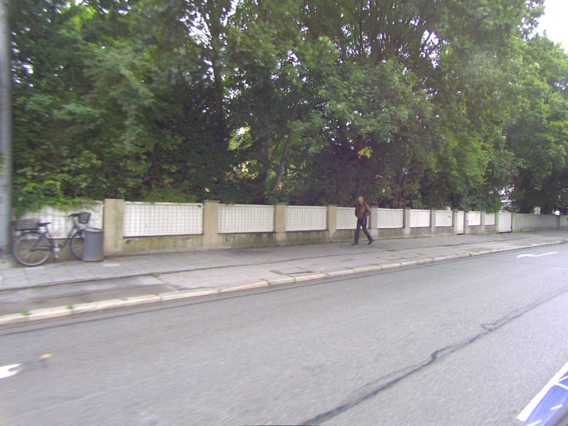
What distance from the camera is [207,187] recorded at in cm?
1065

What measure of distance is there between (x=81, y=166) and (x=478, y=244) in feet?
54.1

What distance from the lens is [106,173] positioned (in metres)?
10.3

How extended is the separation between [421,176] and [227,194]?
12626mm

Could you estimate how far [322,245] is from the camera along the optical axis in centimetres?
1290

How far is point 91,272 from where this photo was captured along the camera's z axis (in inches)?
283

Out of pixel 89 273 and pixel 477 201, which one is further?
pixel 477 201

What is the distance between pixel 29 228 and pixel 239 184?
5.80 m

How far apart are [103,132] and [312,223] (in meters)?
8.02

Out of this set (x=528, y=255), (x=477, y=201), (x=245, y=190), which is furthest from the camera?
(x=477, y=201)

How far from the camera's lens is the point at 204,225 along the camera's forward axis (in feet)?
35.5

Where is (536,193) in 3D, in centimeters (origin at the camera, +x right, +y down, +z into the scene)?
(2515, -189, 3511)

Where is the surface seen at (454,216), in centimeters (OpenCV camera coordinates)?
(1042, 19, 2155)

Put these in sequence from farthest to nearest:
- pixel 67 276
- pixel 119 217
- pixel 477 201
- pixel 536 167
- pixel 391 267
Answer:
1. pixel 536 167
2. pixel 477 201
3. pixel 391 267
4. pixel 119 217
5. pixel 67 276

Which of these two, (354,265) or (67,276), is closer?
(67,276)

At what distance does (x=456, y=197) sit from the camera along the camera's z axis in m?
23.5

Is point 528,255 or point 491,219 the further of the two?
point 491,219

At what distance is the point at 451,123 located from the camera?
1295cm

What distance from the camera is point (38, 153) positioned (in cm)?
795

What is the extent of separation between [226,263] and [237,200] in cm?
334

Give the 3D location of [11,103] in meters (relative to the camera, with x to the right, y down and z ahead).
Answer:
(-5.68, -2.19, 7.29)

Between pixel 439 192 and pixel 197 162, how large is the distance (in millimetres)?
16287

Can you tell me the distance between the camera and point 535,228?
31236mm
